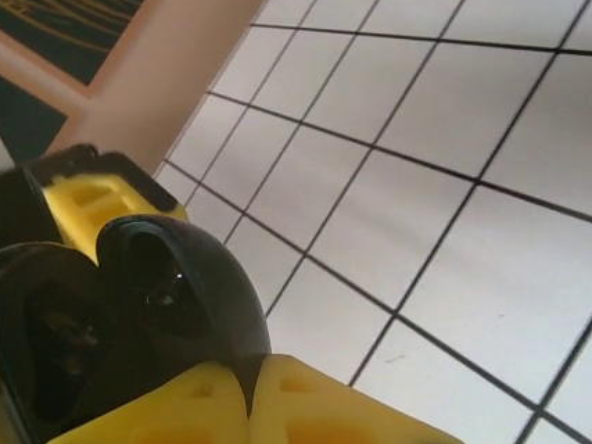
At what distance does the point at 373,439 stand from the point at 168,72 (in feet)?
2.260

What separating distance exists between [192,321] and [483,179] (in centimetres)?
31.3

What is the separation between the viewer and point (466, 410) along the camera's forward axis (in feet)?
1.012

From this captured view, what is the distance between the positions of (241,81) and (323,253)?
0.941ft

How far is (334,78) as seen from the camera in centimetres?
51.0

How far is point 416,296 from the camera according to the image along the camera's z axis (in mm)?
358

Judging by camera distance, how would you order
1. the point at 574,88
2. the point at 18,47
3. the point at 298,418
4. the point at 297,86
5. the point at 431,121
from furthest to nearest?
the point at 18,47, the point at 297,86, the point at 431,121, the point at 574,88, the point at 298,418

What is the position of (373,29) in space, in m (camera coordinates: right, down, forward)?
(0.071, -0.177, 0.504)

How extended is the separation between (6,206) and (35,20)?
55.1cm

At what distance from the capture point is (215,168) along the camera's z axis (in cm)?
58.0

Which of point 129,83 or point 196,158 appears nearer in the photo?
point 196,158

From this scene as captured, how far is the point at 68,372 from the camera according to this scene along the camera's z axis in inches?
3.35

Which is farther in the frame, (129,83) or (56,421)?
(129,83)

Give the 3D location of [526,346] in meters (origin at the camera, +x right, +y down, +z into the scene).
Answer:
(0.119, 0.064, 0.303)

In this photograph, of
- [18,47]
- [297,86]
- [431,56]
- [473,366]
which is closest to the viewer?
[473,366]

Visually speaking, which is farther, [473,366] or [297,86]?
[297,86]

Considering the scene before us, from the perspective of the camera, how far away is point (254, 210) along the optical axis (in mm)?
504

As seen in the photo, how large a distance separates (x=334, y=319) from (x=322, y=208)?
97 mm

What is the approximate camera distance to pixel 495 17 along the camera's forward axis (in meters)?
0.412

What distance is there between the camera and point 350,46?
20.31 inches

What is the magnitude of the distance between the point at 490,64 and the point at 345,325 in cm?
21.0

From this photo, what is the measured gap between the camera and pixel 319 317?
402 mm

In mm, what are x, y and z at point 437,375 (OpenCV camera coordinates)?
(80, 87, 327)
